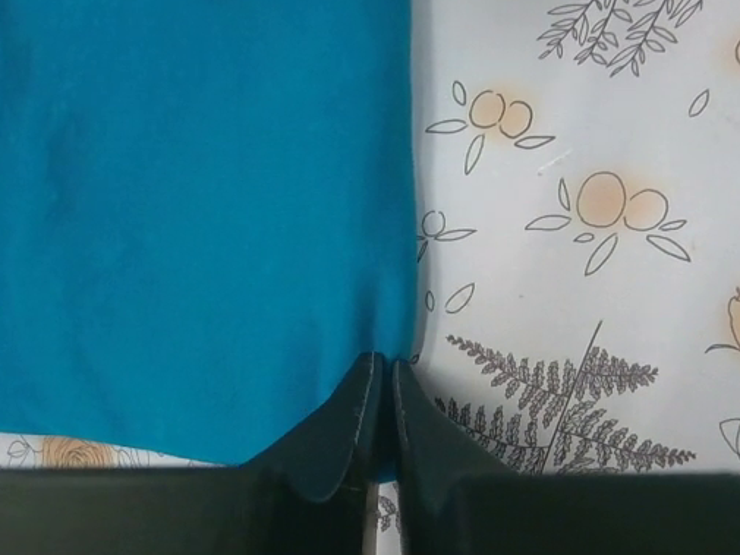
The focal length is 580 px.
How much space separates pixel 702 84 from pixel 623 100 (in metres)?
0.02

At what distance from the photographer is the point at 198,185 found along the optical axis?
177mm

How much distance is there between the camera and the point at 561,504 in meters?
0.03

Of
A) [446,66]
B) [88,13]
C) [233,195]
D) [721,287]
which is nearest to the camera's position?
[721,287]

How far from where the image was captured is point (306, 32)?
6.33 inches

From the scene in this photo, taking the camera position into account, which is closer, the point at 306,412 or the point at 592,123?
the point at 592,123

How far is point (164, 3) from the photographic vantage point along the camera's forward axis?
180 mm

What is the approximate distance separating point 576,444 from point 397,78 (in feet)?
0.34

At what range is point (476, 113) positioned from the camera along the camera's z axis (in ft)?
0.48

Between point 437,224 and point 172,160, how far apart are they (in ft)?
0.29

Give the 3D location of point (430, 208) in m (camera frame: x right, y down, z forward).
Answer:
(0.016, -0.018, 0.151)

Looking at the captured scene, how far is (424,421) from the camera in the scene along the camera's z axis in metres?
0.10

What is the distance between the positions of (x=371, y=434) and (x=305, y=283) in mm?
77

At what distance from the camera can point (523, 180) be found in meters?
0.14

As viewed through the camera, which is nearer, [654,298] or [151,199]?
[654,298]

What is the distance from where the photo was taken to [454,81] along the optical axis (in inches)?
5.88

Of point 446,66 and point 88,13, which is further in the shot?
point 88,13

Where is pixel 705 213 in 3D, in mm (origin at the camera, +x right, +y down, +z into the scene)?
(73, -14, 122)

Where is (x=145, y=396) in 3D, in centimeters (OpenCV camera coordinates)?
(-7.2, 3.8, 18.5)

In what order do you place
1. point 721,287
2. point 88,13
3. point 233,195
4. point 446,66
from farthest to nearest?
point 88,13 → point 233,195 → point 446,66 → point 721,287

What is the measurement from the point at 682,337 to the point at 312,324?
0.09m

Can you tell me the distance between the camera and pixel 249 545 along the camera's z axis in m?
0.03

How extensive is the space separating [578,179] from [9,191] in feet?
0.61
